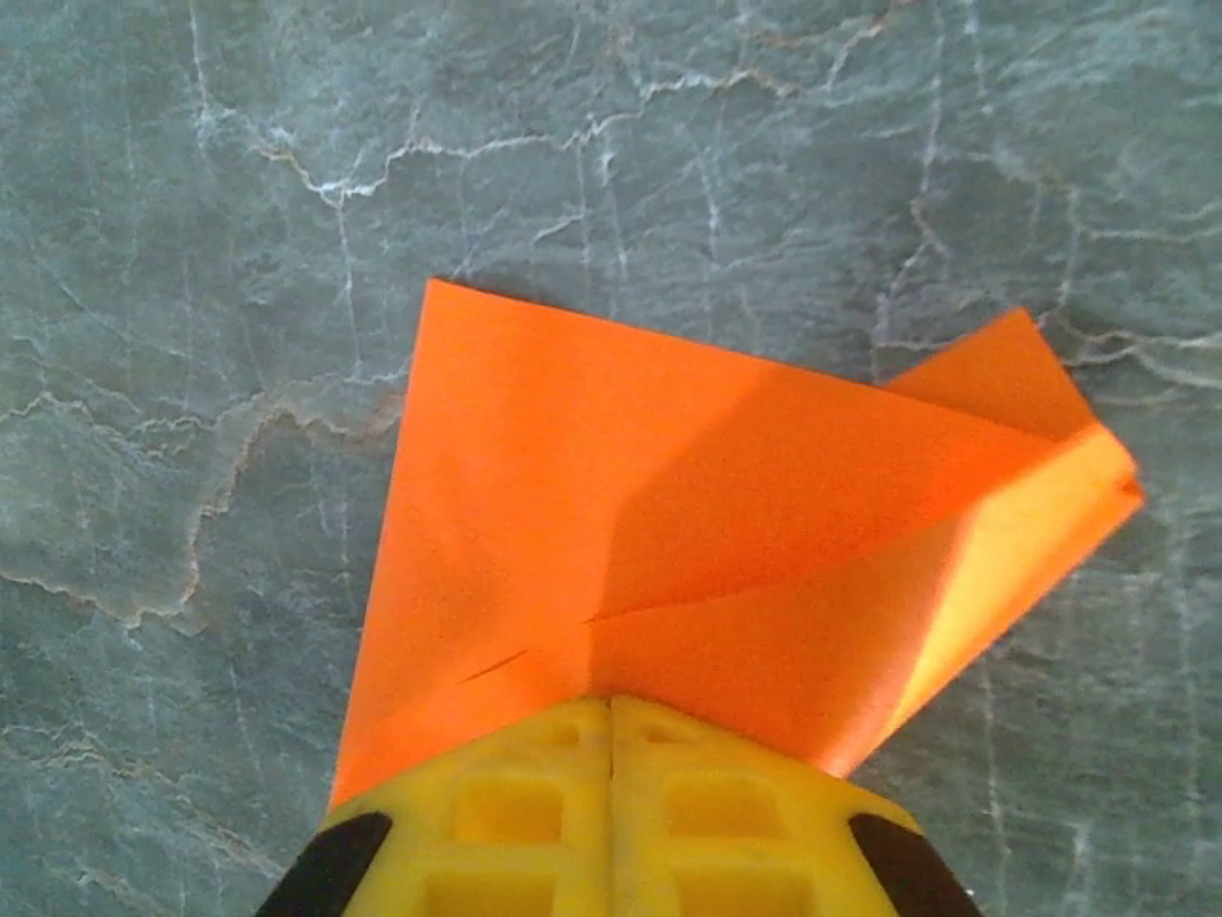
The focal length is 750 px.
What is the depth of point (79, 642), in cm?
14.0
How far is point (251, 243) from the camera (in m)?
0.105
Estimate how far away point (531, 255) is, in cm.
8.8
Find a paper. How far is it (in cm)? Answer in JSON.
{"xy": [770, 549], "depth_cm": 7.8}
